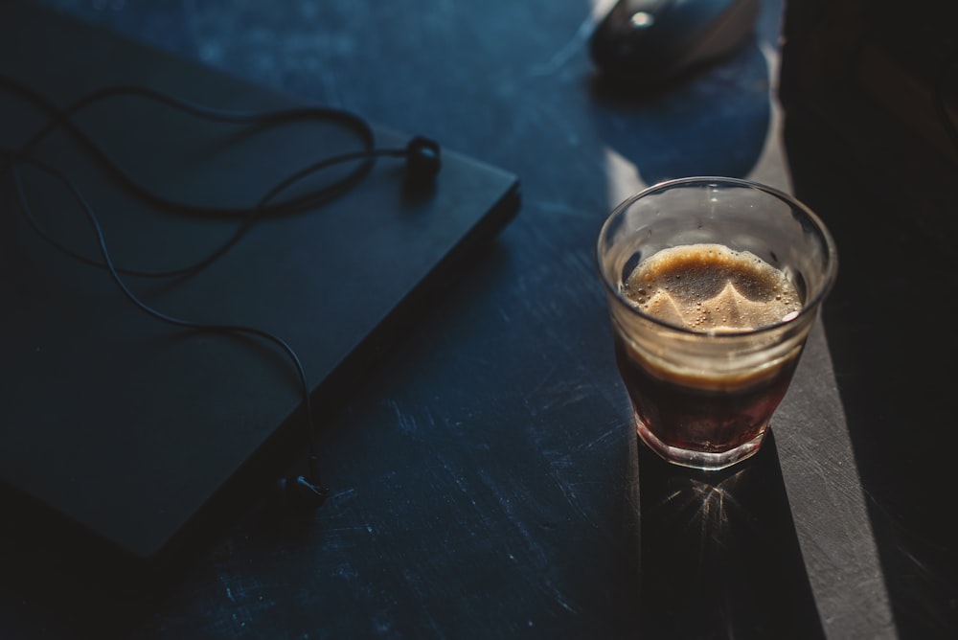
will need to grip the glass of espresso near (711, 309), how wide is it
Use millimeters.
64 millimeters
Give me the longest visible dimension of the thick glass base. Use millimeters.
37 millimeters
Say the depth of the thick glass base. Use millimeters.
419 millimeters
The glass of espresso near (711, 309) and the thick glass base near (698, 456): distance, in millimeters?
47 millimeters
